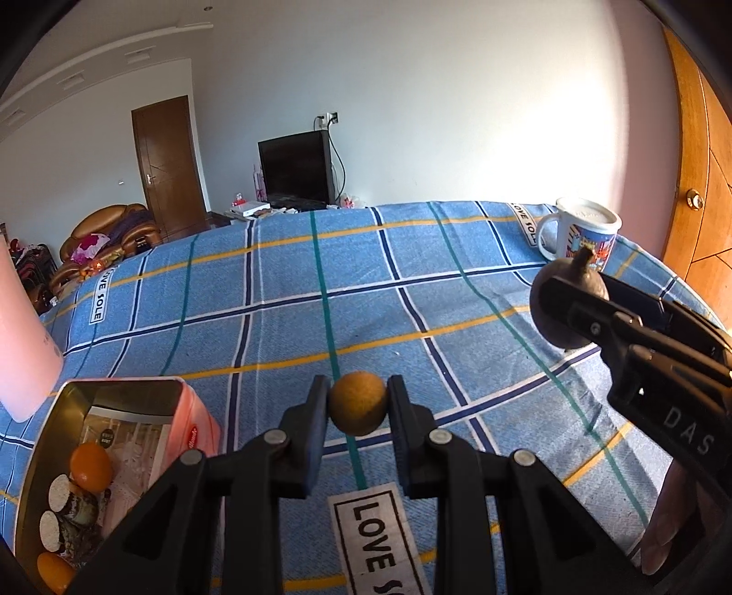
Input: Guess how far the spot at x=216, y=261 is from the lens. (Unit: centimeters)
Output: About 28.9 cm.
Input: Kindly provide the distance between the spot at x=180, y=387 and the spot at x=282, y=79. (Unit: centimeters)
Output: About 217.0 cm.
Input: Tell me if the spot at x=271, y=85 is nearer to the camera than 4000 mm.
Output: Yes.
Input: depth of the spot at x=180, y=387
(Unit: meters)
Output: About 0.139 m.
